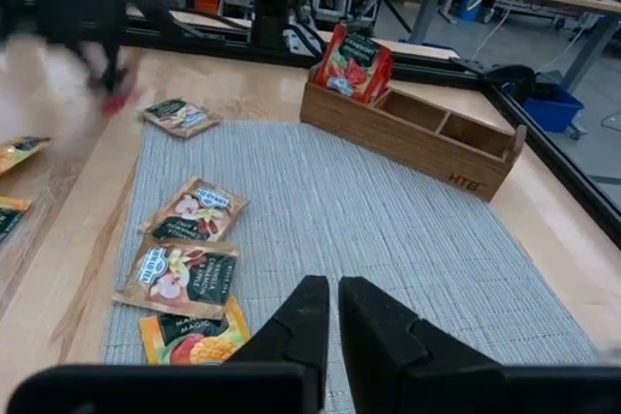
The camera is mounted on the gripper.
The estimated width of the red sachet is 8.0 centimeters.
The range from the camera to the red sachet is 44.1 centimeters.
